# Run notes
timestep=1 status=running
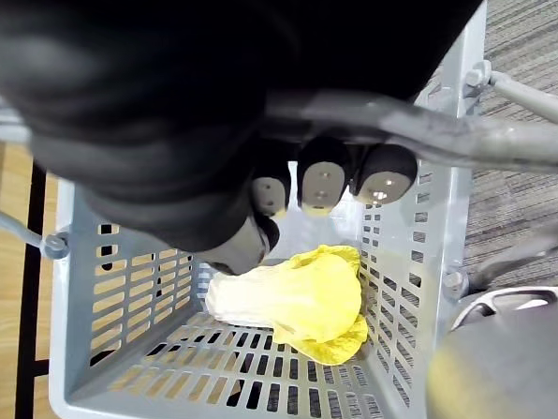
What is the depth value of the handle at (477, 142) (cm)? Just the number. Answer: 7.9
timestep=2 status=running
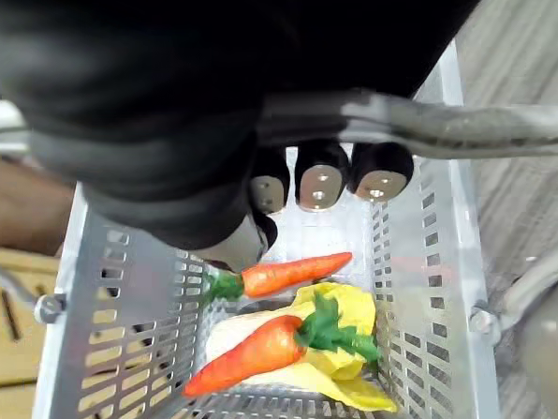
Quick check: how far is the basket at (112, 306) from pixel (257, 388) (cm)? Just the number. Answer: 17.3
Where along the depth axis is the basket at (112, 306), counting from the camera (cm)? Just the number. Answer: 20.4
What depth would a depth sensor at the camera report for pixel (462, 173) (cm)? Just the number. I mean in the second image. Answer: 16.5
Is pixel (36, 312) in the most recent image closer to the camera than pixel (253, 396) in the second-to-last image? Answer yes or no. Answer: yes
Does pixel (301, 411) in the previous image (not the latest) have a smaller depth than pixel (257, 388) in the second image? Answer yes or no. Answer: yes
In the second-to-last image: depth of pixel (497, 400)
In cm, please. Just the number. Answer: 10.5
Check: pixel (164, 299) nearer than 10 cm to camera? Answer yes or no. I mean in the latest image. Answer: no
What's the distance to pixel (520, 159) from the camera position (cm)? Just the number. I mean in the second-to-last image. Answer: 8.0
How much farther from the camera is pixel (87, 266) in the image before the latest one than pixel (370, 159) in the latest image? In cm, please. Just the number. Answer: 13.5
